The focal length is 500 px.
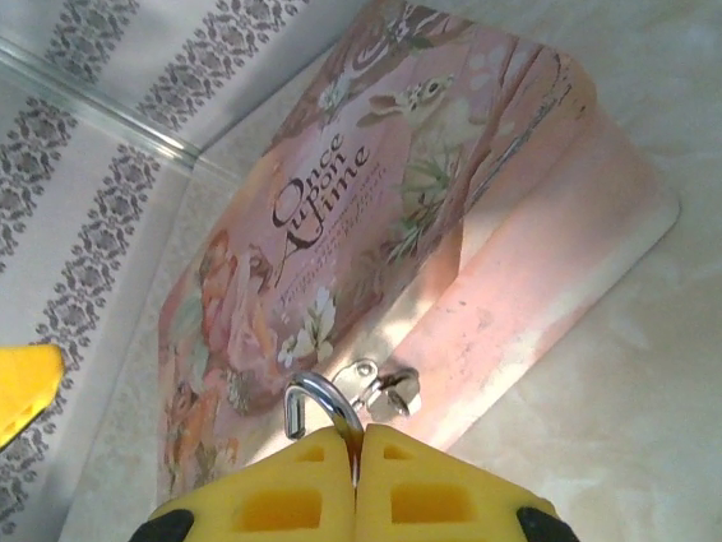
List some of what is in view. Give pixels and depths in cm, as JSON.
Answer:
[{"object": "small metal latch", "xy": [388, 383], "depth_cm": 18.1}, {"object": "pink tin box", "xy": [359, 197], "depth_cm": 20.1}]

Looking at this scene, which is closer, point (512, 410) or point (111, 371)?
point (512, 410)

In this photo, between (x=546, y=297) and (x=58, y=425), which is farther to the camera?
(x=58, y=425)

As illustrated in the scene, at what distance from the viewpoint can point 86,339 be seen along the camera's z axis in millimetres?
699

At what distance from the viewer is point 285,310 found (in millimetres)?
212

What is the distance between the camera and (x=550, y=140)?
145mm

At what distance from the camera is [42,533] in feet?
2.052

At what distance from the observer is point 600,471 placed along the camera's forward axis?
0.176 m

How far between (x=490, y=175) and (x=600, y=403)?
0.321ft

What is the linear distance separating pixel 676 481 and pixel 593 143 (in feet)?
0.354

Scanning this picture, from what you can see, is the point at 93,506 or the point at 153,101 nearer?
the point at 93,506

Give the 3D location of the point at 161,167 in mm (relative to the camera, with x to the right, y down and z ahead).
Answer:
(-330, -171, 816)

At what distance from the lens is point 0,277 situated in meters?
0.644

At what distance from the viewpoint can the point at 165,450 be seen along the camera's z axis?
0.242m

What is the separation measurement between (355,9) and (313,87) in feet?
0.996

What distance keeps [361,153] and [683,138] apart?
0.128 m

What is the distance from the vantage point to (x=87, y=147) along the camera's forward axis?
74.4 cm

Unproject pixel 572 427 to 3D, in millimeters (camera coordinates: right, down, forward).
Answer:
(79, 58, 189)
